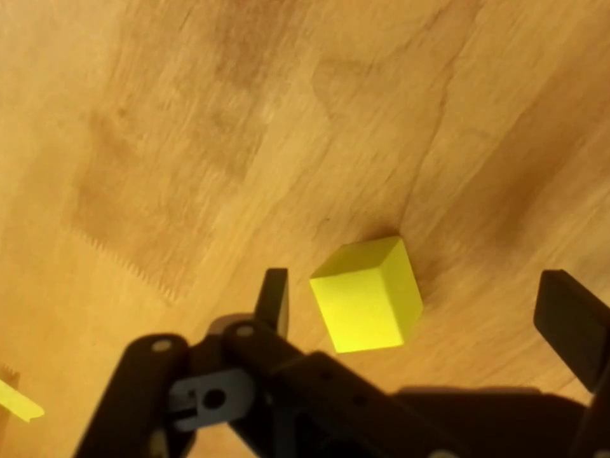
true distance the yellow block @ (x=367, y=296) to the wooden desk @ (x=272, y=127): 3.0 inches
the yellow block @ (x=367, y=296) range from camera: 6.7 inches
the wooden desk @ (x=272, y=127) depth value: 7.4 inches
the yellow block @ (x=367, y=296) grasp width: 1.6 inches
